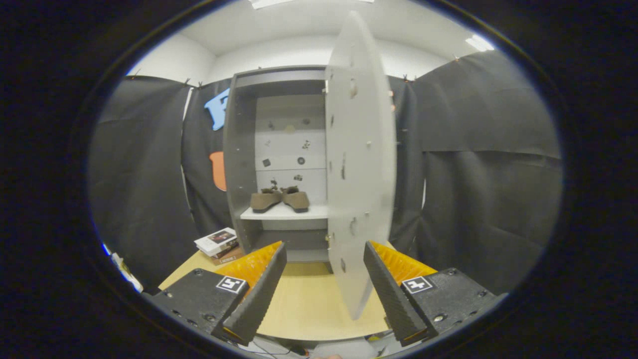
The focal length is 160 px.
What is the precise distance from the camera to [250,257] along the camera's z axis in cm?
10.6

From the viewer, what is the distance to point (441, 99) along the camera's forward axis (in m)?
0.704

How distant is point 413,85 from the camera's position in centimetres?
91.2

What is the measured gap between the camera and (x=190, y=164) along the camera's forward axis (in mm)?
873

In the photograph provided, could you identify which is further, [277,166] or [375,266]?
[277,166]

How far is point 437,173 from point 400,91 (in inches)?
30.60

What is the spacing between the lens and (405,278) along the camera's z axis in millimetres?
78

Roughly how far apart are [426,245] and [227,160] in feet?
4.772

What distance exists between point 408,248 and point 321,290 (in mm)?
1066

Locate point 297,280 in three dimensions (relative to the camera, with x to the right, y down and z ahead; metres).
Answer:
(-0.117, 0.507, 0.572)

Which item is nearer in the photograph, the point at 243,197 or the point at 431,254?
the point at 243,197

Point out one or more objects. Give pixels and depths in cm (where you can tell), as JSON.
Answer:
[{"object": "wooden table", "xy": [309, 304]}, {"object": "grey shoe cabinet", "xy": [239, 149], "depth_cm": 58.7}]

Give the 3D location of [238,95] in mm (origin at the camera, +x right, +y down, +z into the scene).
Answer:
(-353, -405, 496)

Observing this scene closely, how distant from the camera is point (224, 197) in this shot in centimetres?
94.5

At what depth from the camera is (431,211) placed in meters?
0.990

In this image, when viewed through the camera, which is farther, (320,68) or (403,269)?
(320,68)

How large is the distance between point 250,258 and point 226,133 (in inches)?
21.11

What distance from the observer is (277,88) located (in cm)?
54.5
